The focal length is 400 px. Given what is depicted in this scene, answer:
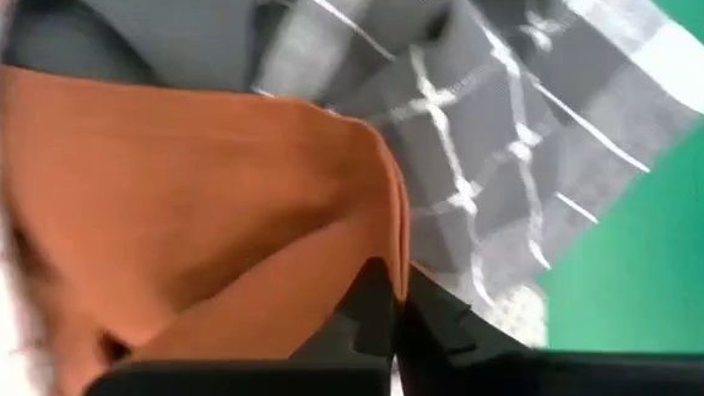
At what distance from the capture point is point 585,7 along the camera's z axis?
159mm

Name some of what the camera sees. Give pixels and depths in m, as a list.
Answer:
- grey checked towel [507, 145]: 0.133 m
- rust-orange towel [200, 218]: 0.139 m

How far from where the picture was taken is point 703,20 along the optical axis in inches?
6.12

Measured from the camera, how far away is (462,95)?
115 mm

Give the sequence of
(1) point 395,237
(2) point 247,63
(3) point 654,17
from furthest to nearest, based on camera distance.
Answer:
(3) point 654,17 → (2) point 247,63 → (1) point 395,237

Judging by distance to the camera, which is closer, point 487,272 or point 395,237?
point 395,237

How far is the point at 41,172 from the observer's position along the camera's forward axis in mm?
132

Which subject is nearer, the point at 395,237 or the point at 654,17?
the point at 395,237

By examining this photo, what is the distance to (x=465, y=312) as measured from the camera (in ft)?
0.241

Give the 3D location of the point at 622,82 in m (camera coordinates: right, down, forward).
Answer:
(0.113, -0.048, 0.166)

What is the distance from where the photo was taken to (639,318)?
20.7 centimetres

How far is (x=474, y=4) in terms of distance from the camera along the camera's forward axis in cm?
11.5

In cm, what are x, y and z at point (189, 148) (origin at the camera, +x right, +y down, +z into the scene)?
(-5.4, -1.6, 13.2)

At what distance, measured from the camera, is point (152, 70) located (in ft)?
0.403

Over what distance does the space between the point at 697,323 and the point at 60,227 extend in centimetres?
29.5

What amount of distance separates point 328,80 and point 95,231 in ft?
0.322

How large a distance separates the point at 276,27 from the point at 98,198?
84 mm

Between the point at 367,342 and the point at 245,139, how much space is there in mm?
89
